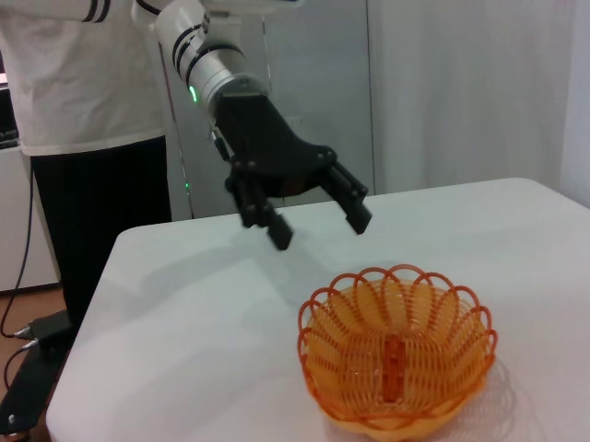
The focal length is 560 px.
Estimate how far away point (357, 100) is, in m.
1.864
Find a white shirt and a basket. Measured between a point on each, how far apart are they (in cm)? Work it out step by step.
White shirt: pixel (83, 92), depth ≈ 102.4 cm
Basket: pixel (396, 354), depth ≈ 43.4 cm
Offset across the image ≈ 58.0 cm
Depth offset = 102.4 - 43.4 = 59.0 cm
Total distance = √(offset across the image² + depth offset²) = √(58.0² + 59.0²) = 82.7 cm
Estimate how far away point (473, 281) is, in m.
0.570
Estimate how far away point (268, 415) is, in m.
0.407
